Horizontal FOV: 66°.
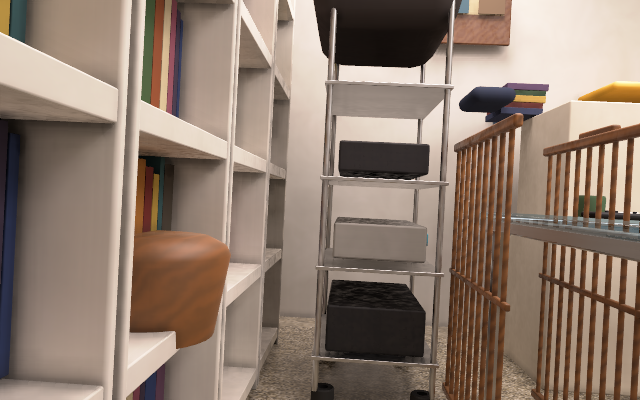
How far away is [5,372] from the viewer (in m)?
0.692

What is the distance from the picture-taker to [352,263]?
1.990m

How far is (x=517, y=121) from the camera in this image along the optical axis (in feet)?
4.169

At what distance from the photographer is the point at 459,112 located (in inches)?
125.68

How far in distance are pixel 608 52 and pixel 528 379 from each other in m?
2.143

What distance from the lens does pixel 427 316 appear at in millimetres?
3205

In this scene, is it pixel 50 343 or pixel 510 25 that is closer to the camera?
pixel 50 343

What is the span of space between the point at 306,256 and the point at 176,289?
2.287 meters

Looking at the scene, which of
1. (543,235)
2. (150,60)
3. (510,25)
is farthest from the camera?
(510,25)

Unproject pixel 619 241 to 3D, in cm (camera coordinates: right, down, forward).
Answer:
(56.7, 7.9, 93.7)

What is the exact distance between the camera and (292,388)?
204.1cm

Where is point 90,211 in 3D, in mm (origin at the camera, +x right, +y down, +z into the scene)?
(-324, 16, 698)

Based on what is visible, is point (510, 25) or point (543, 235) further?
point (510, 25)

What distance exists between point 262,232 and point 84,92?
141.3cm

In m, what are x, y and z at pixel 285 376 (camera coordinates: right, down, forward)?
(-0.151, 0.775, 2.173)

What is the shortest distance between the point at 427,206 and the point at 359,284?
1.012 meters

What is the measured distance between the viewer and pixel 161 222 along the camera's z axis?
4.105ft

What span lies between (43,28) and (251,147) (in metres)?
1.301

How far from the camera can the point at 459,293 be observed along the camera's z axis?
5.858ft

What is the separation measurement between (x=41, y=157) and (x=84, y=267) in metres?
0.168

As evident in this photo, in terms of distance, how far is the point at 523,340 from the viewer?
2413 mm

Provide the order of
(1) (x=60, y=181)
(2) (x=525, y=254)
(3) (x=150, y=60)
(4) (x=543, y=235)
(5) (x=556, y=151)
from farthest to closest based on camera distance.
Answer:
1. (2) (x=525, y=254)
2. (5) (x=556, y=151)
3. (4) (x=543, y=235)
4. (3) (x=150, y=60)
5. (1) (x=60, y=181)

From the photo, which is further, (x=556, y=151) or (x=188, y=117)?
(x=556, y=151)
